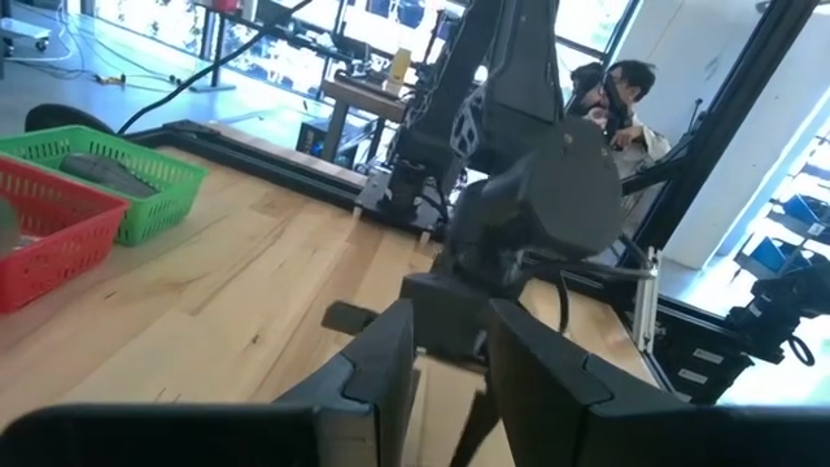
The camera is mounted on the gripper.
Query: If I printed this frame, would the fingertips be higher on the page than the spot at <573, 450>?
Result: Yes
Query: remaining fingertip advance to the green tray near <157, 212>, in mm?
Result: 288 millimetres
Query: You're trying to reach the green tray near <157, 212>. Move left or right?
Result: Left
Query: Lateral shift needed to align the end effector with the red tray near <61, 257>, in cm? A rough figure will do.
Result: 27 centimetres to the left
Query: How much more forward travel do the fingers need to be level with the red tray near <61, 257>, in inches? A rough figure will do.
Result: 7 inches
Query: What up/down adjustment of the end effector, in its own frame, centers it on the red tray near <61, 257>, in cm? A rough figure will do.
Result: 6 centimetres down
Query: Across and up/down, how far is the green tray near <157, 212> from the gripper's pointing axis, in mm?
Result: 261 millimetres to the left / 58 millimetres down
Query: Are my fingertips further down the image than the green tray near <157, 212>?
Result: Yes
